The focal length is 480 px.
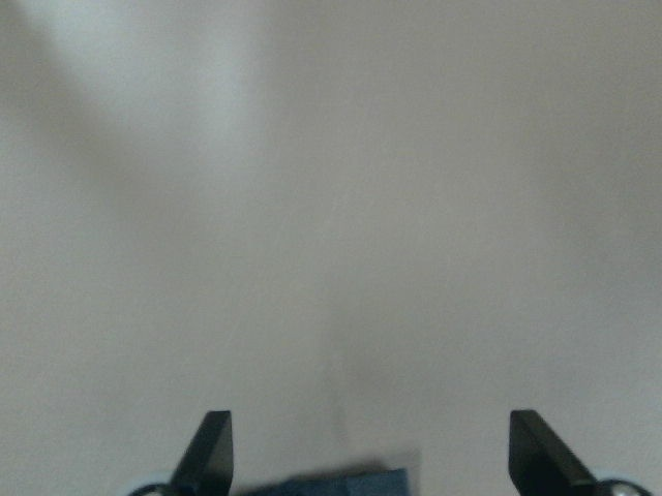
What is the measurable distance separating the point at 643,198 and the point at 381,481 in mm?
199

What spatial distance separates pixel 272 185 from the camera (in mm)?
271

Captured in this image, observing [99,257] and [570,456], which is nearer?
[570,456]

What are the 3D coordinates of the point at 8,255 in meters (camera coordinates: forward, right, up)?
(0.253, -0.172, -0.005)

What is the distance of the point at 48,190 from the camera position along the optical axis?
0.27 m

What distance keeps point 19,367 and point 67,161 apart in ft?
0.40

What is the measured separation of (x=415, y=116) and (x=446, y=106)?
19mm

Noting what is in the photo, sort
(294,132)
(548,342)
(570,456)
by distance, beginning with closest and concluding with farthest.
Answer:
(570,456) → (548,342) → (294,132)

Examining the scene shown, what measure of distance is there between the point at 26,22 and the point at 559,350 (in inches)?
15.46

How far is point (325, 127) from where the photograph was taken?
0.29 m

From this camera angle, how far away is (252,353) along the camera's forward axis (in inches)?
8.69

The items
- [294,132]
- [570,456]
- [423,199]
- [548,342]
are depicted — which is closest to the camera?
[570,456]

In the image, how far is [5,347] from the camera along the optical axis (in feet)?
0.75

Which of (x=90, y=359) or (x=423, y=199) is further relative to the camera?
(x=423, y=199)

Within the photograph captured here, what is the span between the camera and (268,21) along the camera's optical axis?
12.85 inches

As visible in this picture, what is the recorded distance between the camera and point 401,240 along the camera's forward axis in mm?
242

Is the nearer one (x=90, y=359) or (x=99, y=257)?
(x=90, y=359)

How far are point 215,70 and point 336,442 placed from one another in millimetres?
237

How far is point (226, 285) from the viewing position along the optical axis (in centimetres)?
23.9

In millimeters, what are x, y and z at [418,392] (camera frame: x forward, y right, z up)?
(212, 38, -65)

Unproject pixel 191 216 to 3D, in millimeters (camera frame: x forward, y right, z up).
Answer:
(264, -77, 16)

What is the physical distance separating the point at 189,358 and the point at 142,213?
9.1cm

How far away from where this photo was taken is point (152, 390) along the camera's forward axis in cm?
21.3
